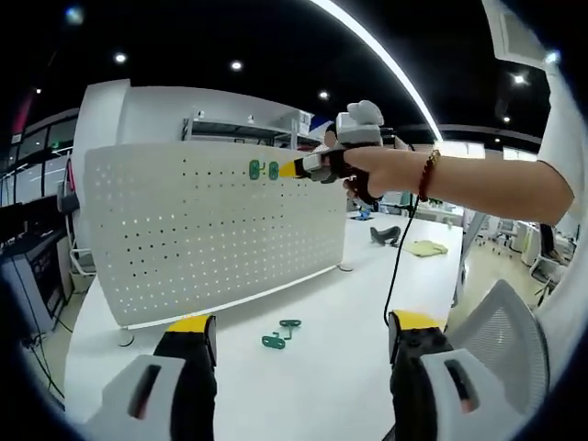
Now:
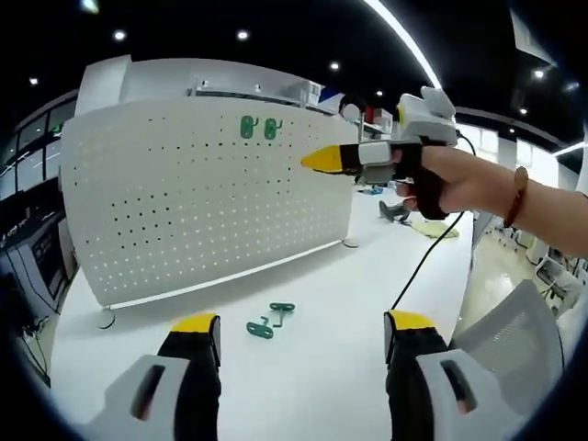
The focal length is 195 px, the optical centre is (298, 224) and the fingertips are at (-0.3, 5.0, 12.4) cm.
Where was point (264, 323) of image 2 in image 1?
[276, 336]
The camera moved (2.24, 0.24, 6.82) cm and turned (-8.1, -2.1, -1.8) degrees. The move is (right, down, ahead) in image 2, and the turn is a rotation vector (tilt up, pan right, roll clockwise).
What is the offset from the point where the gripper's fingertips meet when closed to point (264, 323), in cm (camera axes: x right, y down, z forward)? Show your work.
In image 1: (276, 336)
Lens distortion: too large to triangulate
Depth ≈ 29.3 cm
Right of the camera ≈ -5.8 cm
Down from the camera ≈ 16.5 cm
Offset = (right, down, depth) − fingertips = (-5.8, 16.5, 29.3) − (-0.3, 5.0, 12.4) = (-5.5, 11.5, 16.9) cm
Is that point where the fingertips would close? no
